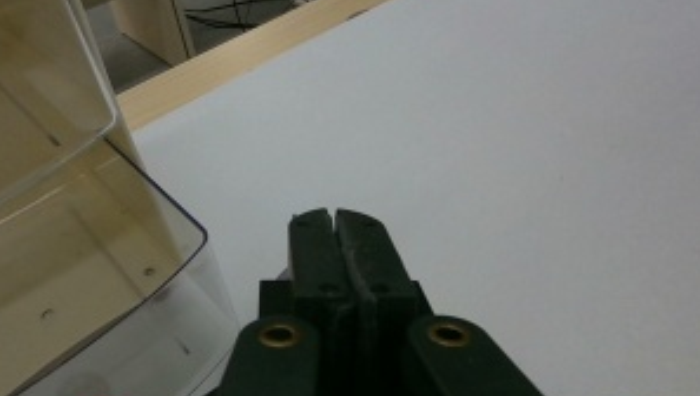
[request] What depth does the camera see point (309, 194) at?
[A] 17 cm [B] 30 cm [C] 10 cm
[reply] B
[request] In this picture, how far from the camera is point (27, 286)?
[A] 23 cm [B] 108 cm [C] 50 cm [D] 233 cm
[reply] A
[request] distance point (43, 331) and point (606, 57)
[A] 80 cm [B] 161 cm [C] 40 cm
[reply] C
[request] ok so point (606, 57) and point (8, 90), which one is further away from the camera in this shot
[A] point (8, 90) [B] point (606, 57)
[reply] B
